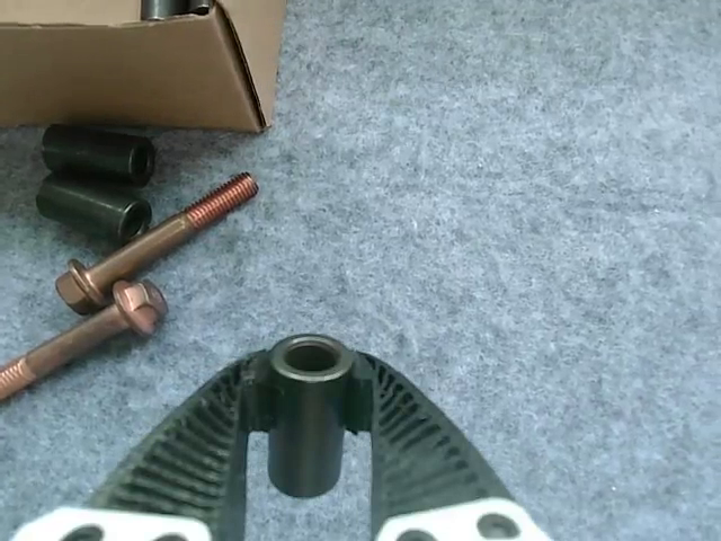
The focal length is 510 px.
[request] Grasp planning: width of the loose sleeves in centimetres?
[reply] 1.6 cm.
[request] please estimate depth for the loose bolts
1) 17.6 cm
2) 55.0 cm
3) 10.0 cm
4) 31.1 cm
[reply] 1
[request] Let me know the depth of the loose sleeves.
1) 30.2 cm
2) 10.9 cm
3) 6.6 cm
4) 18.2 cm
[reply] 4
